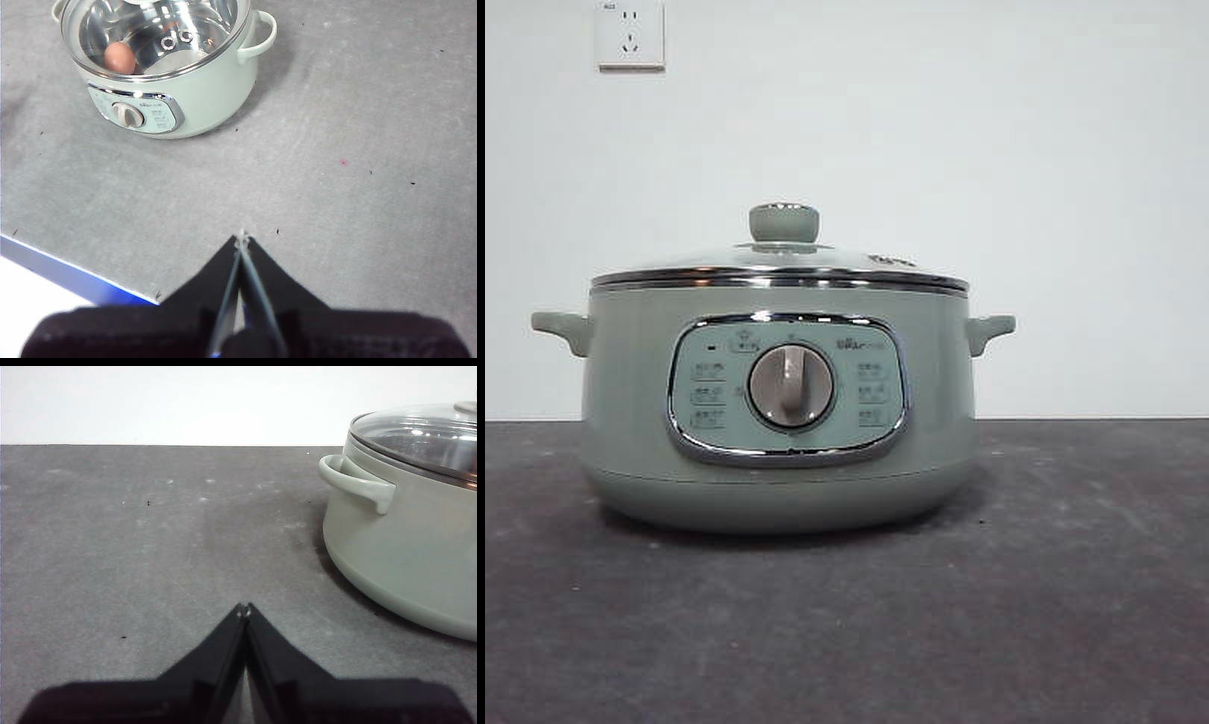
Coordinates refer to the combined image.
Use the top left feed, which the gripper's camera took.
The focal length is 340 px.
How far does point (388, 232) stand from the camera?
407 mm

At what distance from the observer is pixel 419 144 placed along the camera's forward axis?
18.00 inches

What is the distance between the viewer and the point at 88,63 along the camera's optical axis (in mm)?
394

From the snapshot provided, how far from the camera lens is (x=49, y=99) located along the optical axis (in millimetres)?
542

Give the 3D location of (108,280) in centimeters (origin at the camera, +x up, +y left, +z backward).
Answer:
(-12.4, 16.3, -40.8)

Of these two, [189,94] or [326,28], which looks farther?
[326,28]

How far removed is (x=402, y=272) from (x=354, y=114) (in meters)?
0.23

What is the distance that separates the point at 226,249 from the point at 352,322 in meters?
0.06

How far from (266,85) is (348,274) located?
0.985 feet

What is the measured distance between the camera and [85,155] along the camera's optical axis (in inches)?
19.30

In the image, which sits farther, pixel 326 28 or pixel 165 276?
pixel 326 28

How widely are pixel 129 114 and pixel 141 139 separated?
0.314ft

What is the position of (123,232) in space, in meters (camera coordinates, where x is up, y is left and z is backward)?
(-0.070, 0.156, -0.434)

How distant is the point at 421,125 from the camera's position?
1.540ft

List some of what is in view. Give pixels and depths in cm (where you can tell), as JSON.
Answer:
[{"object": "pot", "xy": [194, 89], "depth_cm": 39.3}, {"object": "egg", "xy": [120, 56], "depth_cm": 45.3}, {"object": "blue strip", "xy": [67, 272]}, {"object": "lid", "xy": [161, 29], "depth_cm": 50.2}]

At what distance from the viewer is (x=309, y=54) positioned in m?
0.55

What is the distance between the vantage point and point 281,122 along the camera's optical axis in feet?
1.61

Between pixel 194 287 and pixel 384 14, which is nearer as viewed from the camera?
pixel 194 287
